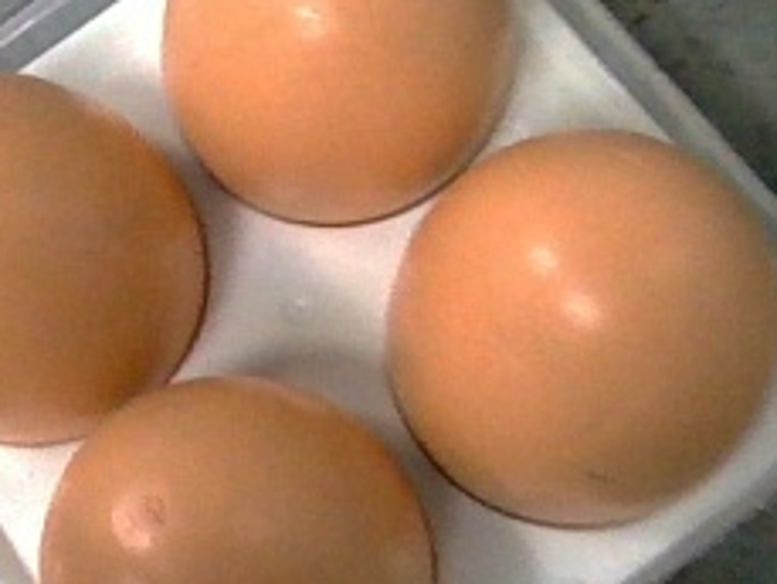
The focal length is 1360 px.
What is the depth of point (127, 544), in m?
0.131
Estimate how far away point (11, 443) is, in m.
0.159
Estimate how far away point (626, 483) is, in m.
0.137
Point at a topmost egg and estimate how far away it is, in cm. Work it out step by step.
Position in the image: (337, 35)
Endpoints: (164, 39), (514, 39)
Size in the image = 514 - 164 = 350 px
Physical size ≈ 4.0 cm
Distance = focal length * physical size / size in the image = 1360 * 4.0 / 350 = 15.5 cm
